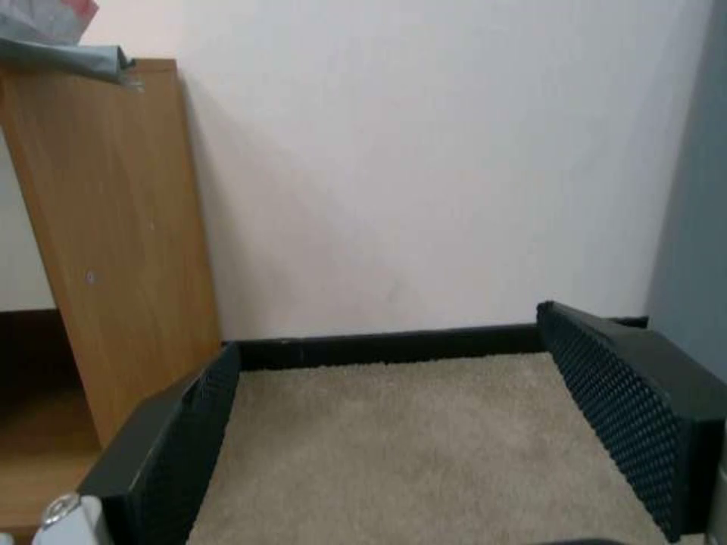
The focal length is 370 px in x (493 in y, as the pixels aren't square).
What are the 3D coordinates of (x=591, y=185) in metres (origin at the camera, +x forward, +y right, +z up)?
(0.647, 0.400, 0.119)

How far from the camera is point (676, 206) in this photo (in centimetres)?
57.8

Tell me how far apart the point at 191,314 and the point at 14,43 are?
0.38 meters

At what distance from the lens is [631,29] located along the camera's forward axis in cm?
56.8

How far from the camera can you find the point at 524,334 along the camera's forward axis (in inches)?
29.17

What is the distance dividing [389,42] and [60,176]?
1.467ft

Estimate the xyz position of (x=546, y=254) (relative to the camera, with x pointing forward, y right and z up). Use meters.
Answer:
(0.691, 0.340, 0.028)

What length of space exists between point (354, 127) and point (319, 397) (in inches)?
14.66

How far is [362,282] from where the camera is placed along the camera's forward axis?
70.8cm

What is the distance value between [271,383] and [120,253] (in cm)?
36.8

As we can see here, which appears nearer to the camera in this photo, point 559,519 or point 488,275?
point 559,519

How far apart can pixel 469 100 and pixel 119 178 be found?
19.97 inches

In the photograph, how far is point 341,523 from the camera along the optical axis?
0.50m

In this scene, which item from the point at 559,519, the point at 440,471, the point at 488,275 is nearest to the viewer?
the point at 559,519

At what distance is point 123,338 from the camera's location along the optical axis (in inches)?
16.96

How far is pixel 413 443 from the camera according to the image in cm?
58.5

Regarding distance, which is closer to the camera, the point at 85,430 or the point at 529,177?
the point at 85,430

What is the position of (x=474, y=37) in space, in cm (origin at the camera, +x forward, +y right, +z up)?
(57.1, 17.0, 27.8)

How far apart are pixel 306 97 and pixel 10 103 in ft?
1.24

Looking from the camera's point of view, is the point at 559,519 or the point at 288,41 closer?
the point at 559,519

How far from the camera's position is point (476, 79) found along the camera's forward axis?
59.0 cm

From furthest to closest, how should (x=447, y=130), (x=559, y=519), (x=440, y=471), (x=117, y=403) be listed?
(x=447, y=130) → (x=440, y=471) → (x=559, y=519) → (x=117, y=403)

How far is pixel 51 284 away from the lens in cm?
34.0
